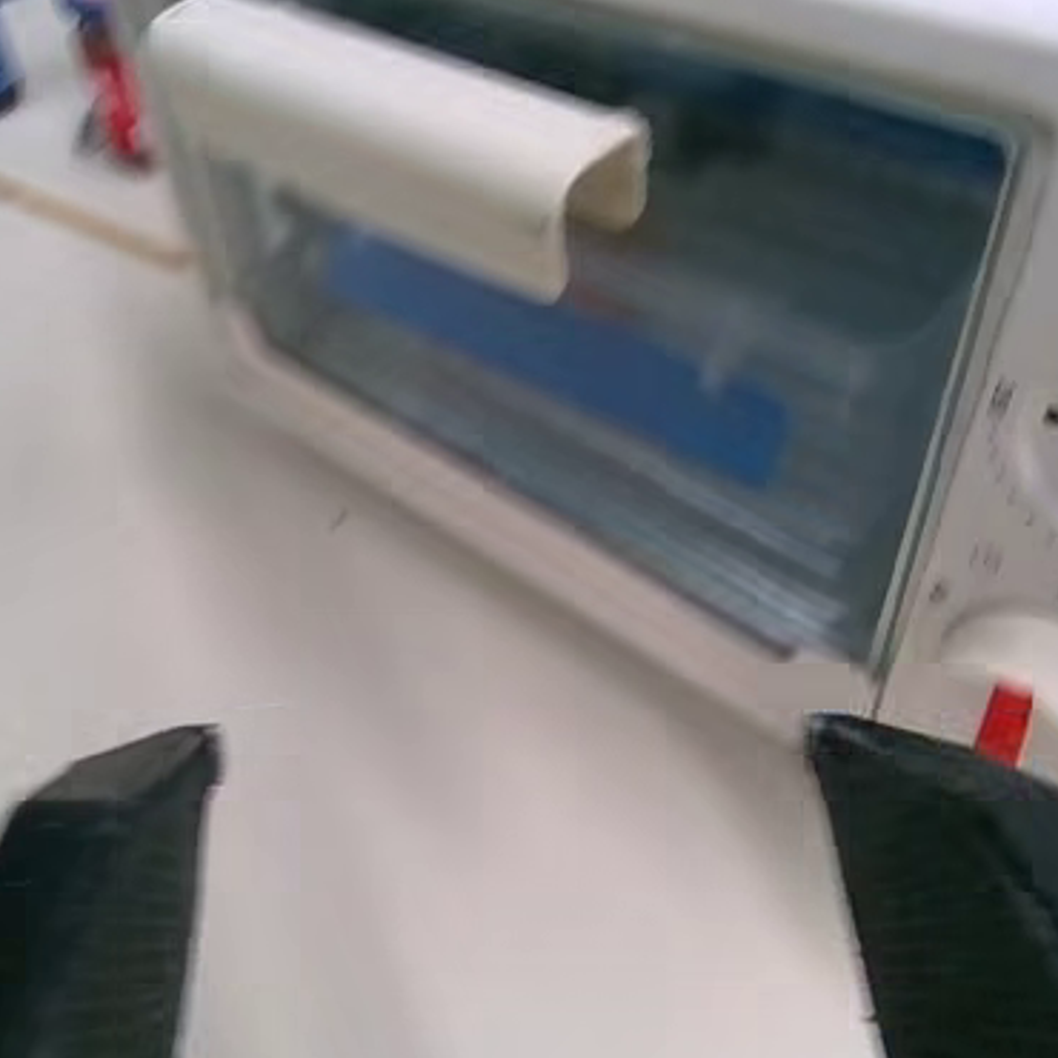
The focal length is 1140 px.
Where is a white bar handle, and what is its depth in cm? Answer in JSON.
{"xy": [447, 155], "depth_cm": 20.3}
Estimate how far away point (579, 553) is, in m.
0.309
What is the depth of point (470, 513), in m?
0.333
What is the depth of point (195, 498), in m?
0.395
